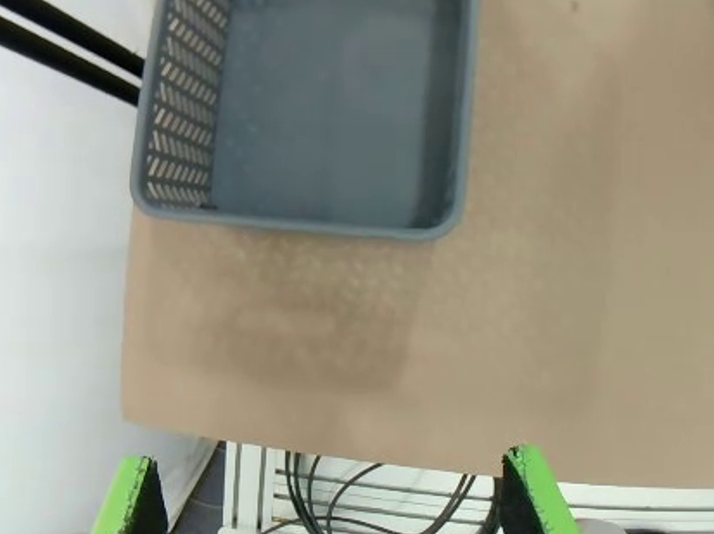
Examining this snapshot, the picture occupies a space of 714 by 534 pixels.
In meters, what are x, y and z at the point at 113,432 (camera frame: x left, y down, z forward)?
(0.421, 0.282, 0.998)

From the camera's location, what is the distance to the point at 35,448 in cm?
78.0

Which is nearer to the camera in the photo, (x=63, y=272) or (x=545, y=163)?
(x=545, y=163)

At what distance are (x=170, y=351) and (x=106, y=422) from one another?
1.771 feet

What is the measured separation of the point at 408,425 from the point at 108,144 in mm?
801

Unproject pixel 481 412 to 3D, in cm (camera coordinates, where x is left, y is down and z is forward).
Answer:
(-10.3, 12.0, 50.4)

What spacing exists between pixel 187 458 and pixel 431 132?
112.1 cm

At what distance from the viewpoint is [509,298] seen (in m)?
0.500

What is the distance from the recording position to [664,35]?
0.477 m

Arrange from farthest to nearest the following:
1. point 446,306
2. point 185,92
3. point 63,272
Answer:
point 63,272 > point 446,306 > point 185,92

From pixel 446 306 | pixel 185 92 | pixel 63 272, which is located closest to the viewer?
pixel 185 92

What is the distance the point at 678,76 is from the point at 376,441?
410 millimetres

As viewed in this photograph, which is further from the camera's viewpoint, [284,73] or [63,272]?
[63,272]

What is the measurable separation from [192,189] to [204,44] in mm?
120

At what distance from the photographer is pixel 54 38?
1.783ft

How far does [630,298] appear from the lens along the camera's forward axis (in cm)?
48.6

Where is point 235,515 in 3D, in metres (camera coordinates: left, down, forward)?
(0.142, 0.289, 0.683)

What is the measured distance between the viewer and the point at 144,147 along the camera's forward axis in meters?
0.412

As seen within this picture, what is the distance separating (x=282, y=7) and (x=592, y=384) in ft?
1.373

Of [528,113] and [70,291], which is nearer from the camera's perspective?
[528,113]

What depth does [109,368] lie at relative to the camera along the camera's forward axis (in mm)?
985

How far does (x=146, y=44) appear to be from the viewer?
4.381ft

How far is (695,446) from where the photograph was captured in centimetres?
47.9
